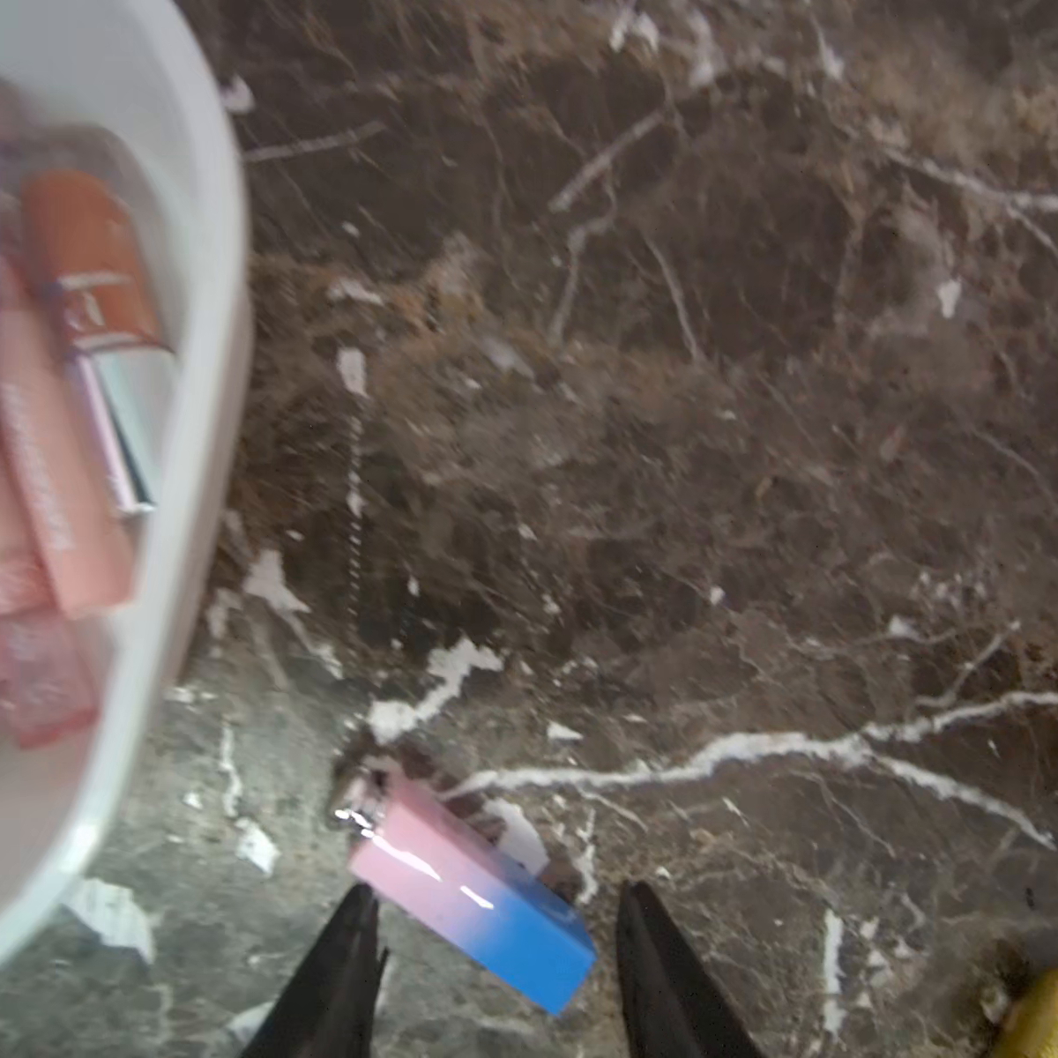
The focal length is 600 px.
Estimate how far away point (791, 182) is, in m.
0.179
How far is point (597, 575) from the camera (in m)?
0.173
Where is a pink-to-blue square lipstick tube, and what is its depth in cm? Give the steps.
Position in the image: (426, 861)
Edge pixels: (339, 791), (583, 980)
Span in pixels = √((583 - 339)² + (980 - 791)²) = 309 px
True span ≈ 8.0 cm
Depth = focal length × true span / span in pixels = 600 × 8.0 / 309 = 15.5 cm
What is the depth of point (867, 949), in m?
0.197
